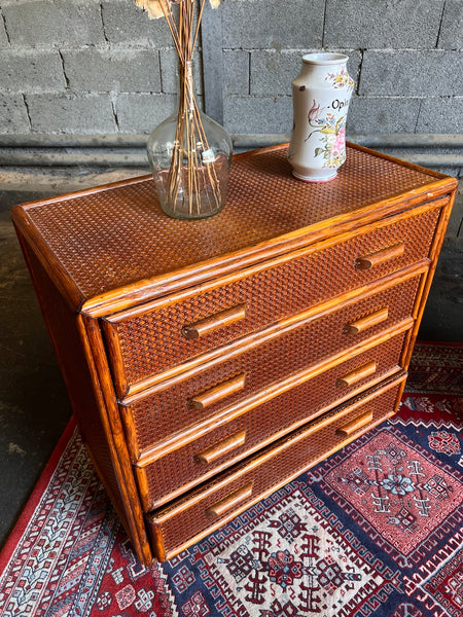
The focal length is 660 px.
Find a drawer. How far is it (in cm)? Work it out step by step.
Location: (256, 298)
Edges: (111, 360), (435, 221)
Apparent span = √((435 − 111)² + (360 − 221)²) = 353 px
Actual span ≈ 66.3 cm
Distance = focal length × actual span / apparent span = 660 × 66.3 / 353 = 124.0 cm
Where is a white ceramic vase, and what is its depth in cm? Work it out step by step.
Location: (320, 116)
Edges: (313, 181), (326, 53)
Apparent span = √((326 − 313)² + (181 − 53)²) = 129 px
Actual span ≈ 26.6 cm
Distance = focal length × actual span / apparent span = 660 × 26.6 / 129 = 136.1 cm
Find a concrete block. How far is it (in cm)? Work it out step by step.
Location: (284, 70)
Edges: (251, 75), (359, 59)
Apparent span = √((359 − 251)² + (75 − 59)²) = 109 px
Actual span ≈ 42.3 cm
Distance = focal length × actual span / apparent span = 660 × 42.3 / 109 = 256.1 cm
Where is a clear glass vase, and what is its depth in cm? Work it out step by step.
Location: (190, 157)
Edges: (186, 63), (194, 217)
Apparent span = √((194 − 186)² + (217 − 63)²) = 154 px
Actual span ≈ 30.2 cm
Distance = focal length × actual span / apparent span = 660 × 30.2 / 154 = 129.4 cm
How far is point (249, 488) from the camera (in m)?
1.52
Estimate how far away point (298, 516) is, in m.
1.56
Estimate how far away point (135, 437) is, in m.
1.24
